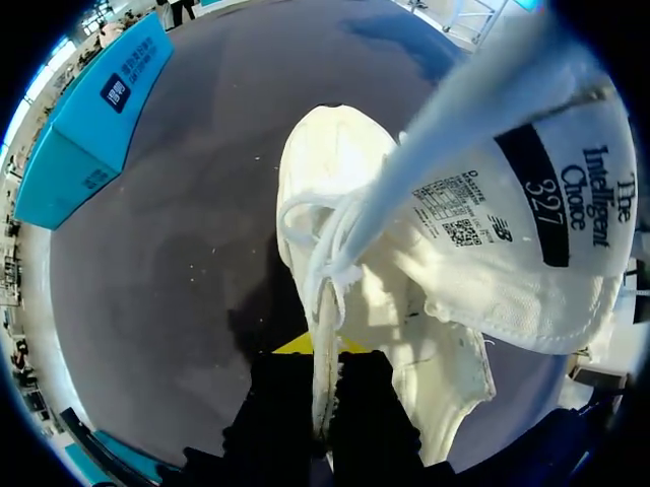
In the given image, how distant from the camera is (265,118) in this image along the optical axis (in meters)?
0.183

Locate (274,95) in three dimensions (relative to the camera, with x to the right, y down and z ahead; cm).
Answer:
(-5.3, -16.8, 18.8)

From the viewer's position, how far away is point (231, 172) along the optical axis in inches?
6.80

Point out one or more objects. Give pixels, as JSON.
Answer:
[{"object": "tongue", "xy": [528, 202]}]

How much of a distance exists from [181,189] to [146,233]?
0.193ft

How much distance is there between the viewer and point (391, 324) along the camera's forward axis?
0.151 m

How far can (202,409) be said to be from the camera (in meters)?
0.139

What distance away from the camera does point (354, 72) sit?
19.9 centimetres

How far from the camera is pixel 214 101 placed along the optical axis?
18.7 centimetres

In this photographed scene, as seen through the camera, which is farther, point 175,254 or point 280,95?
point 280,95

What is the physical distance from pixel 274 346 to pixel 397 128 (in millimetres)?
232

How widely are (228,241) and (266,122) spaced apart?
12.4 cm

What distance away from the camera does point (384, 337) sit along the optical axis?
0.498 ft

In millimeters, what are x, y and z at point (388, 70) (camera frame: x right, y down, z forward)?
(87, -238, 203)

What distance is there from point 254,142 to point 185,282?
142 mm

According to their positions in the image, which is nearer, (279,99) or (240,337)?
(240,337)

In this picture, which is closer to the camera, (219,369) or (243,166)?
(219,369)

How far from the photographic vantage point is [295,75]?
0.640 ft
